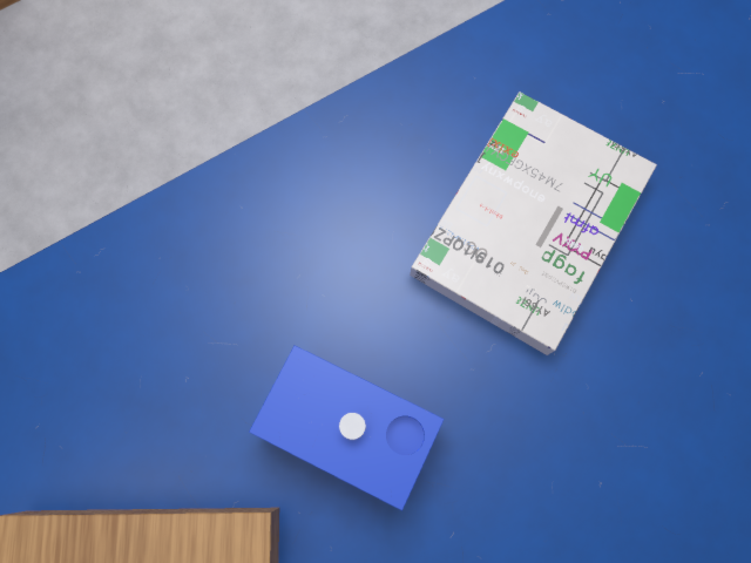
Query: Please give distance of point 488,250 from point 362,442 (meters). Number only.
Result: 0.231
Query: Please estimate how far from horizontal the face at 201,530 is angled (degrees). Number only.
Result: 0
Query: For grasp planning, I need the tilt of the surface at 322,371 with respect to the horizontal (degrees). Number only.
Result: 0
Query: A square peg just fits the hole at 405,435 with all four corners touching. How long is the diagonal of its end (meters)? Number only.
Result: 0.035
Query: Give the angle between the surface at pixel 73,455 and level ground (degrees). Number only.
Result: 0
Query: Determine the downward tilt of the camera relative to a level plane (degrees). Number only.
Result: 76
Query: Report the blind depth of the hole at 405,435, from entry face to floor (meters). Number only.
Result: 0.008
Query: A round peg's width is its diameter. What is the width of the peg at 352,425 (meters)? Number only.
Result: 0.023
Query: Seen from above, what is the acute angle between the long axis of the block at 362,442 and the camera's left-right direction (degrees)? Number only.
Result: 26
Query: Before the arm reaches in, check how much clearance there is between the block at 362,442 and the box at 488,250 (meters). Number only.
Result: 0.116
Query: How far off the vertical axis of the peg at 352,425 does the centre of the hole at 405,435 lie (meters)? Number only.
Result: 0.047
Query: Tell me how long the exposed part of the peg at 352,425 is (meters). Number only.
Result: 0.014
